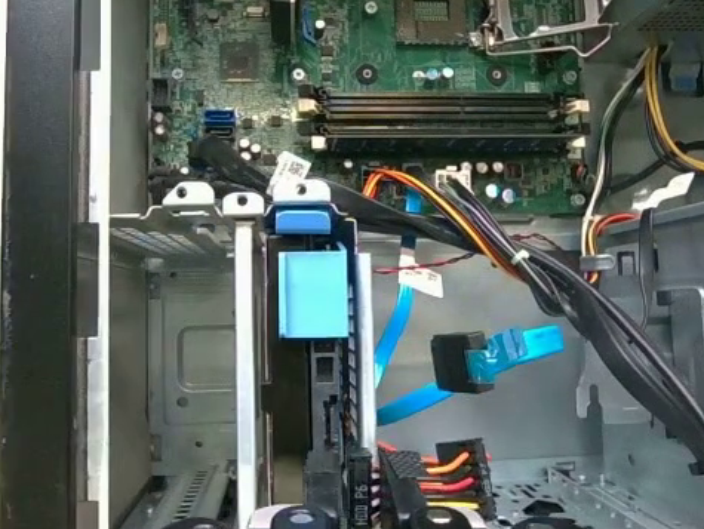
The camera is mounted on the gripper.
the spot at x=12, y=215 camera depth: 153 millimeters
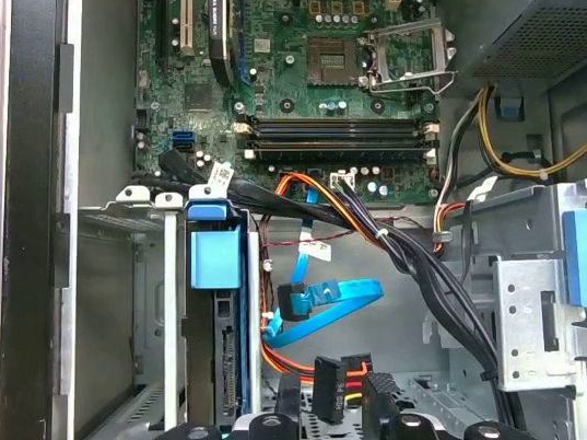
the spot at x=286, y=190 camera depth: 322 millimeters
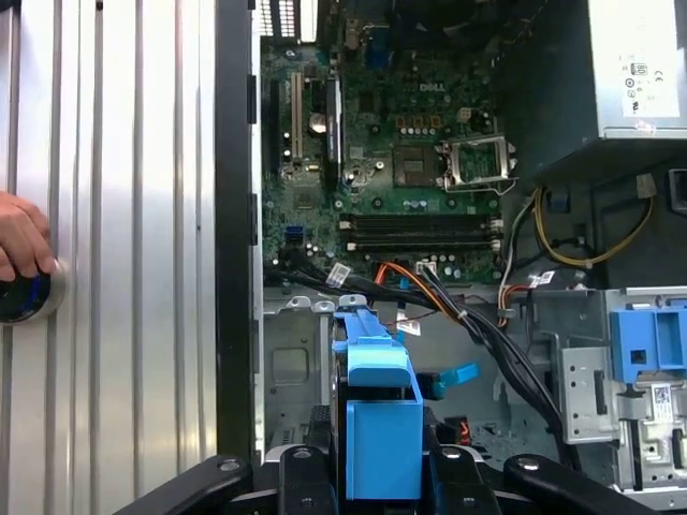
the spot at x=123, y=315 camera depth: 411 millimeters
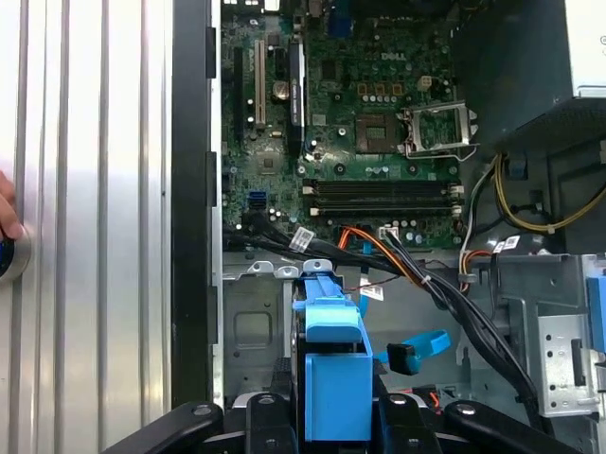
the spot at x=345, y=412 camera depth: 114 millimeters
